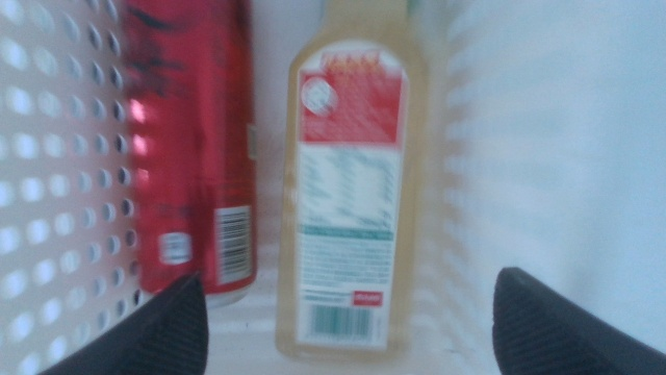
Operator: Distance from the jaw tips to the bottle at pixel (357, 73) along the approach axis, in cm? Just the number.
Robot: 9.7
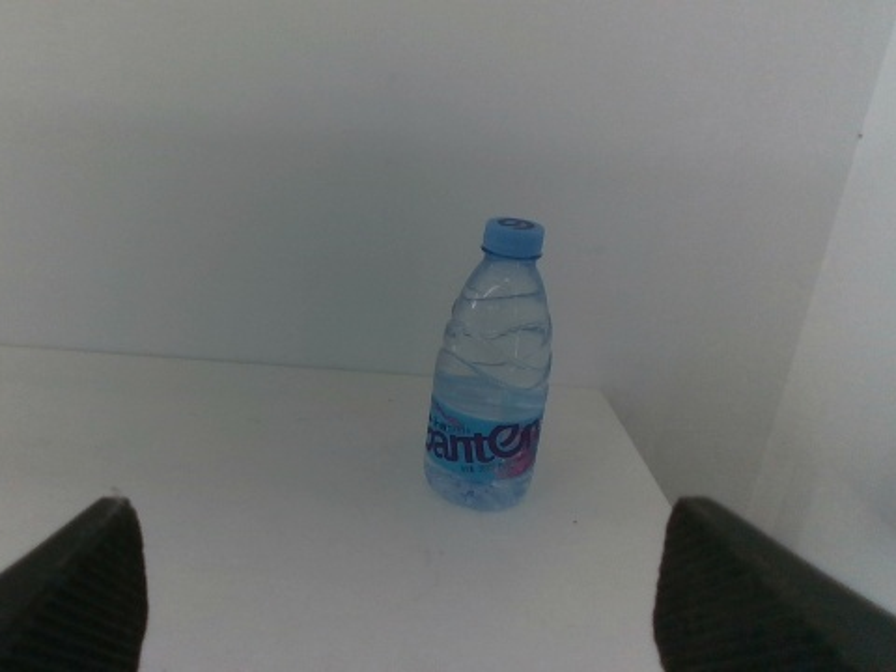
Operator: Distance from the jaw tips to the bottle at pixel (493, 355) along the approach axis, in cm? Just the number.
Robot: 31.0
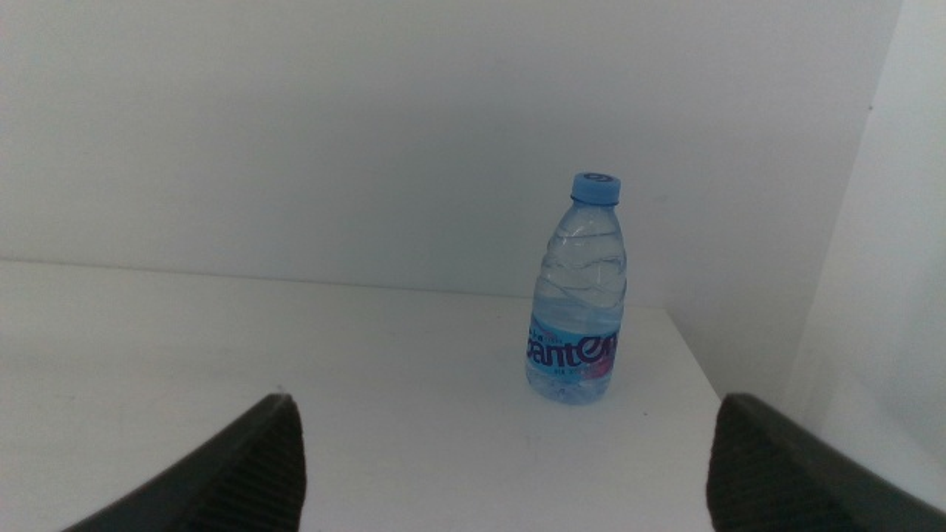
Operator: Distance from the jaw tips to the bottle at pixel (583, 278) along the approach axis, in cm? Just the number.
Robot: 31.0
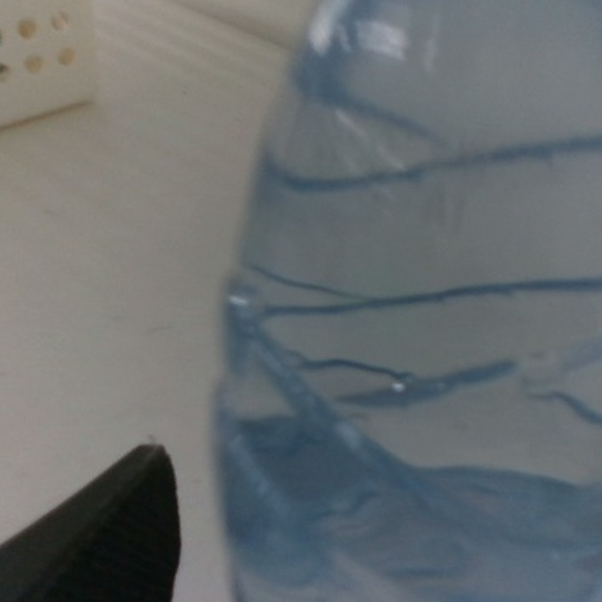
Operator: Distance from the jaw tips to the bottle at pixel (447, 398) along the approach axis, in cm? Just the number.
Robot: 10.5
